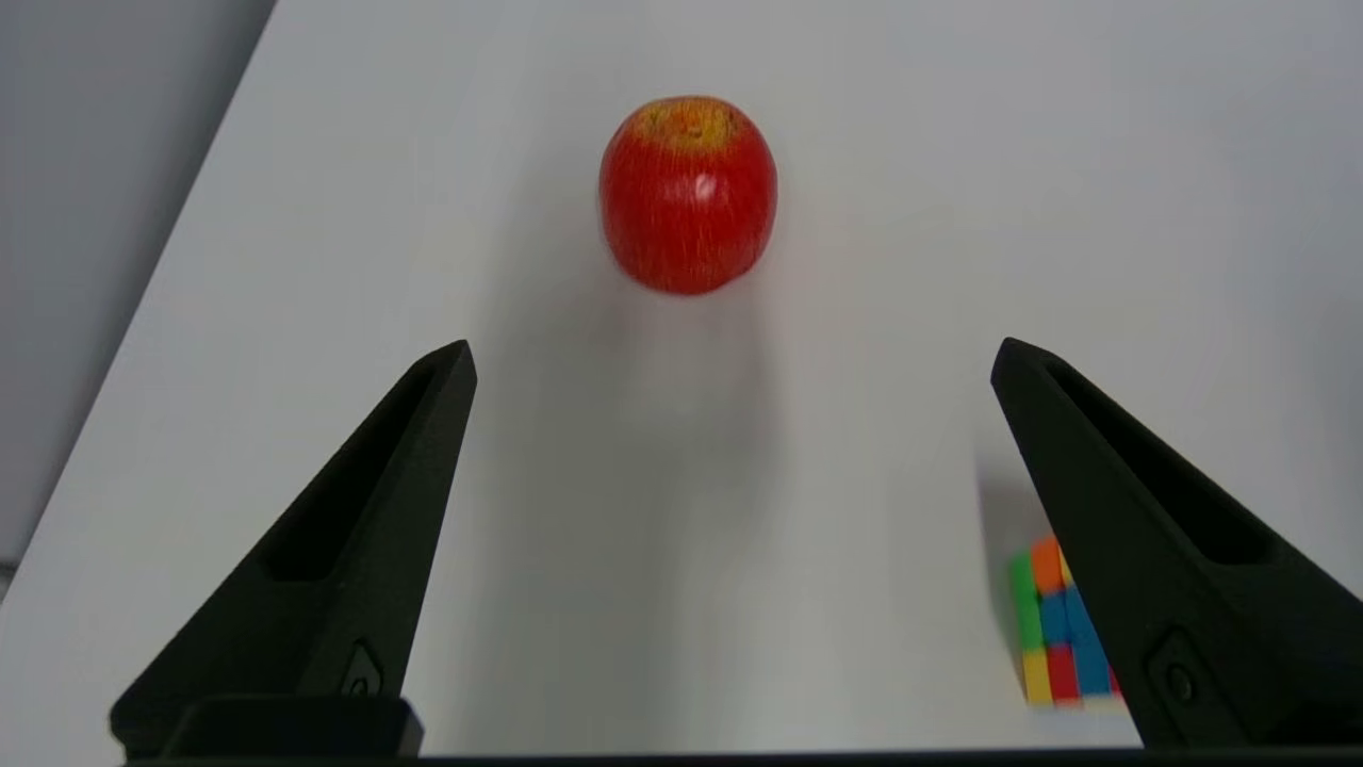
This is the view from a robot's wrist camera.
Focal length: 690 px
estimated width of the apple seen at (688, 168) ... 74 mm
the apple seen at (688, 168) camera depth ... 267 mm
